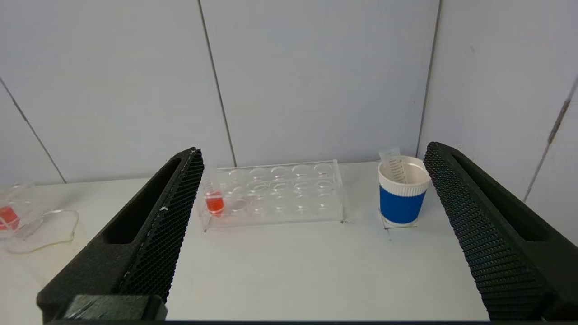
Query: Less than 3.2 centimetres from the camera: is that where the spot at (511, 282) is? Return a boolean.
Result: False
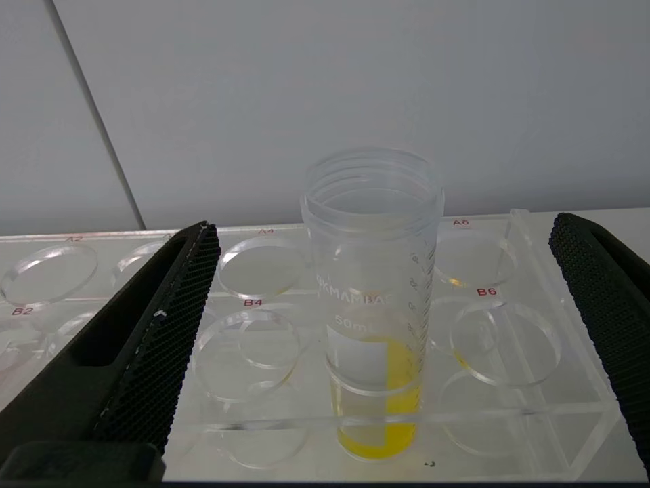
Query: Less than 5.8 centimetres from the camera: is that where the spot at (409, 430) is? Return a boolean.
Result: False
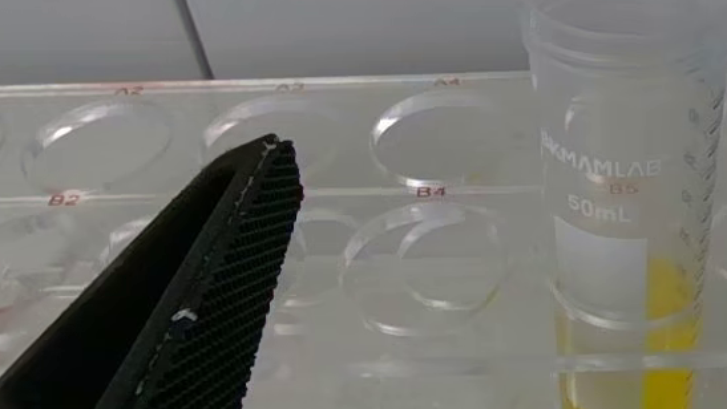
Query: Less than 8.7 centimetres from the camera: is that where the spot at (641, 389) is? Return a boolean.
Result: False
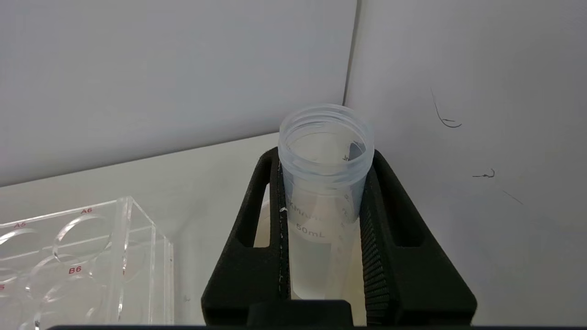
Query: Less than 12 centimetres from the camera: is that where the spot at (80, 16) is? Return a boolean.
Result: False
